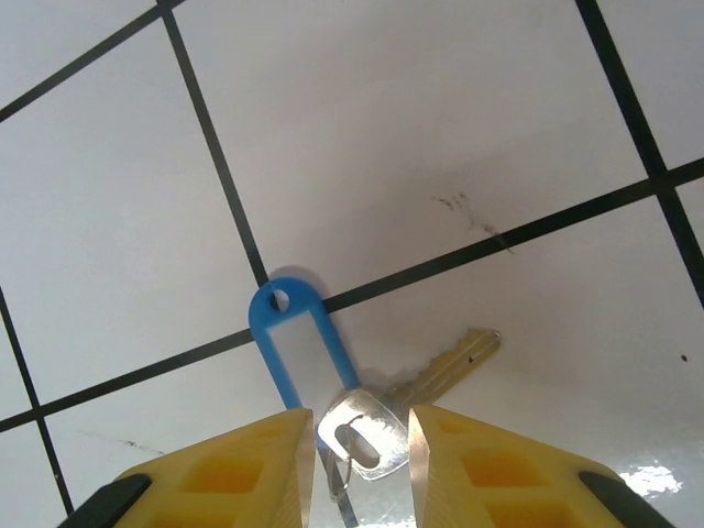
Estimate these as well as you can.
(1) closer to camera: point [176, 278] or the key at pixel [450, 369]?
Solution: The key at pixel [450, 369]
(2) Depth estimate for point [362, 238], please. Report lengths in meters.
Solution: Roughly 0.11 meters
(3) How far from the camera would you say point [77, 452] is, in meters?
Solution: Roughly 0.15 meters
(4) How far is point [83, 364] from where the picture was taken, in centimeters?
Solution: Roughly 14 centimeters
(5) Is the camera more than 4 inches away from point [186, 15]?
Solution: Yes
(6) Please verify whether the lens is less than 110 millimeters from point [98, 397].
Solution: No
